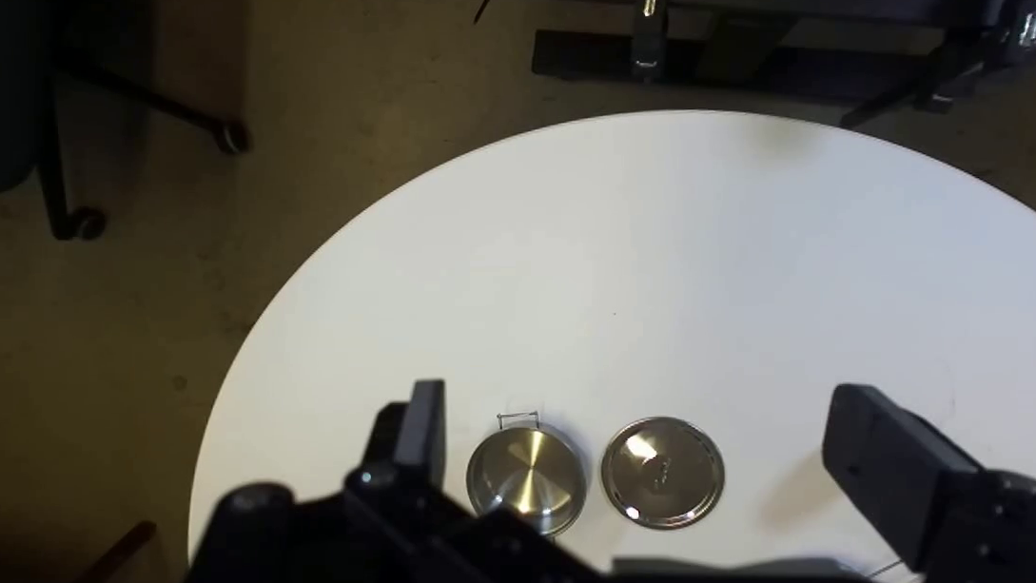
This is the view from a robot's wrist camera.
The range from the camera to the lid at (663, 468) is 23.2 in.
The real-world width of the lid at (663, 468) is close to 4.0 in.
